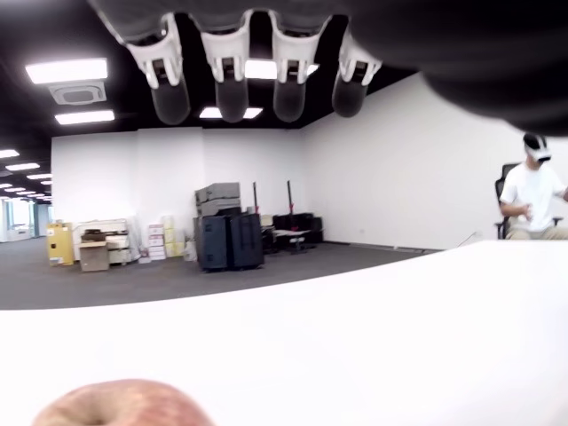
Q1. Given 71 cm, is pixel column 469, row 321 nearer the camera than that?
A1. yes

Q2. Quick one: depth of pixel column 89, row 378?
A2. 29 cm

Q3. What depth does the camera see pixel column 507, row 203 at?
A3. 257 cm

